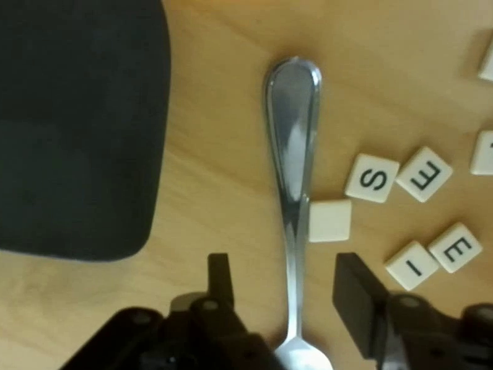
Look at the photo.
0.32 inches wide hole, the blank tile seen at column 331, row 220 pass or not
No.
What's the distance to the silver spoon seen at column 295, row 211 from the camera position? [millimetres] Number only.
201
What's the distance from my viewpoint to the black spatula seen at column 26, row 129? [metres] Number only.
0.154
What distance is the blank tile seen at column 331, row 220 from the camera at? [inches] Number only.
7.9
